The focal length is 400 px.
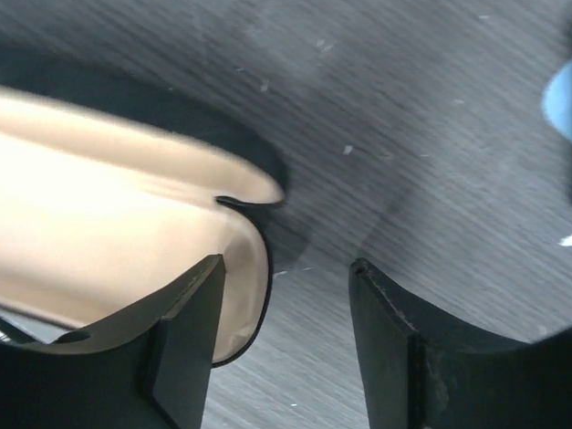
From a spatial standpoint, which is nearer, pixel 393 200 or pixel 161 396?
pixel 161 396

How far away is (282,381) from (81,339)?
0.13 metres

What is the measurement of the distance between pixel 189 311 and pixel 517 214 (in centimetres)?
10.9

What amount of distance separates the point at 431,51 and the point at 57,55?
128 millimetres

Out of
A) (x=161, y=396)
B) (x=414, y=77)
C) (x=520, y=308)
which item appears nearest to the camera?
(x=161, y=396)

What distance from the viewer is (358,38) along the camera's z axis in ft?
0.39

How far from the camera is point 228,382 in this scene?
189 millimetres

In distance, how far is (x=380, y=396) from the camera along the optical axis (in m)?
0.10

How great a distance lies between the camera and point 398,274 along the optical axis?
0.15 meters

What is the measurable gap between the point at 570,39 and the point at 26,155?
18.9 cm

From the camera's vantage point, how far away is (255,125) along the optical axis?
5.37 inches

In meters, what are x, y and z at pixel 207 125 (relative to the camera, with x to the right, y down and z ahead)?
(-0.027, -0.031, 0.138)

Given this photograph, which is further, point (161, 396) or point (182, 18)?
point (182, 18)

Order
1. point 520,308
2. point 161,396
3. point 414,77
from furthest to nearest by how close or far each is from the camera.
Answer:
point 520,308, point 414,77, point 161,396

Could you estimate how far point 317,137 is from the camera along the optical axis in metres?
0.13

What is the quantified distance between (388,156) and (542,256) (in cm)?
6.3

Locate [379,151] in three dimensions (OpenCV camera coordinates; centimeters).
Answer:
(3.1, -2.1, 13.1)

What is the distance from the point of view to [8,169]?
0.16 meters

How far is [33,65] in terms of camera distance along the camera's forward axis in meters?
0.14

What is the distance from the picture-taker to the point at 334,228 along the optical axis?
145 millimetres

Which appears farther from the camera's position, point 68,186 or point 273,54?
point 68,186

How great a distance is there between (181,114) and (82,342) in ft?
0.29

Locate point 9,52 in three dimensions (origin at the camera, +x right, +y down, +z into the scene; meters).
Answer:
(-0.101, -0.059, 0.145)
